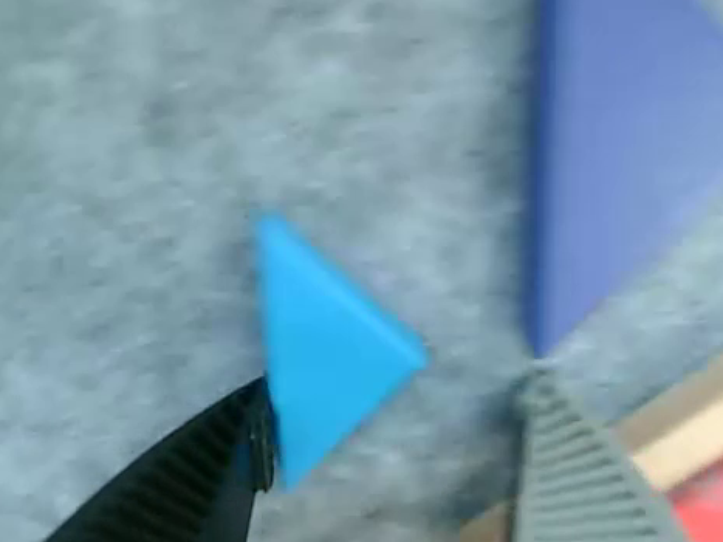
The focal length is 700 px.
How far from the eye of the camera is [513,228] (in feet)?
0.355

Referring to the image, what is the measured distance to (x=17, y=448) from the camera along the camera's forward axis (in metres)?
0.118

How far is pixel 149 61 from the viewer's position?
0.097 metres

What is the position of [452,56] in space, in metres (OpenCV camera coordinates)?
(0.012, -0.029, 0.099)

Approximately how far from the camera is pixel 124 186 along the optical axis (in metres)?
0.102

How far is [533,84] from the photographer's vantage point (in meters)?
0.100

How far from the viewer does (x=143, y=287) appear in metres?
0.108

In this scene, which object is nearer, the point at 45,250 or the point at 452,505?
the point at 45,250

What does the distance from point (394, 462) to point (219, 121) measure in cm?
6.5

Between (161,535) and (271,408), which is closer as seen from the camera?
(161,535)

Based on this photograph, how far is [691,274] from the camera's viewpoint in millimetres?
113

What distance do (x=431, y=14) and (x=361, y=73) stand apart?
12 millimetres

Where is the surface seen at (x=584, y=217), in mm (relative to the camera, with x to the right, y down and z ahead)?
(31, -7, 101)

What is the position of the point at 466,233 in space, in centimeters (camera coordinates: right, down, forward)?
(1.6, -0.6, 10.8)

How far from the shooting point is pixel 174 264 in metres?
0.107

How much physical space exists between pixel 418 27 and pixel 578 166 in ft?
0.094

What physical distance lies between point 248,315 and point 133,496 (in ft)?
0.107

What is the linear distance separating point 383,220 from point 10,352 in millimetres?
65

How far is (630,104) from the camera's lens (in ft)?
0.314

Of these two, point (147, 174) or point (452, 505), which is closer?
point (147, 174)

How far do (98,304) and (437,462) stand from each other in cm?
6.4
